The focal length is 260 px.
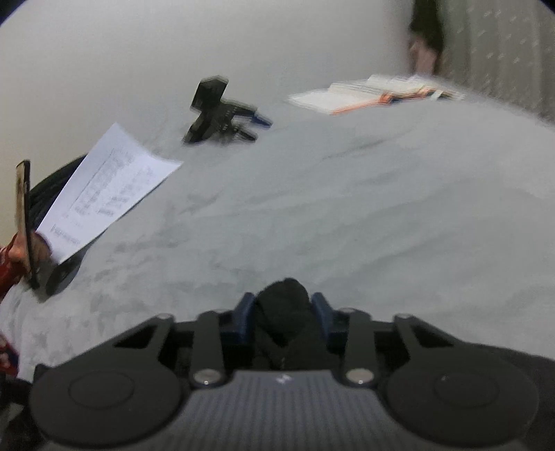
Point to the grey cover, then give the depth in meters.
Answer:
(364, 207), 0.258 meters

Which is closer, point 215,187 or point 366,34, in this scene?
point 215,187

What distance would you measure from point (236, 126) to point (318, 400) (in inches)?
20.82

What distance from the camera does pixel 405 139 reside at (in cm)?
39.9

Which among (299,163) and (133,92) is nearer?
(299,163)

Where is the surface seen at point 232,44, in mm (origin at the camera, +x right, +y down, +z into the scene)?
(-272, -1065, 1090)

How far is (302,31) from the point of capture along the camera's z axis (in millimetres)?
1175

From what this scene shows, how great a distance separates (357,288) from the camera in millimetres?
184

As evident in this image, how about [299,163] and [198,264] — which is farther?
[299,163]

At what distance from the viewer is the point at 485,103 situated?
644 mm

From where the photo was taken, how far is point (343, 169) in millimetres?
330

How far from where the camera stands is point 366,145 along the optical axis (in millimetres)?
391

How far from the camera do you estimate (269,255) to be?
225 millimetres

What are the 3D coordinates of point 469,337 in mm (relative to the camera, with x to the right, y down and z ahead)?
(127, 66, 132)

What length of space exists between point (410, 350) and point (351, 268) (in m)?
0.137

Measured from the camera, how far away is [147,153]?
1.507 ft

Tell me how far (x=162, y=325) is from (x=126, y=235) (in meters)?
0.272

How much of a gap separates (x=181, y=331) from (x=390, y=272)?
0.161m
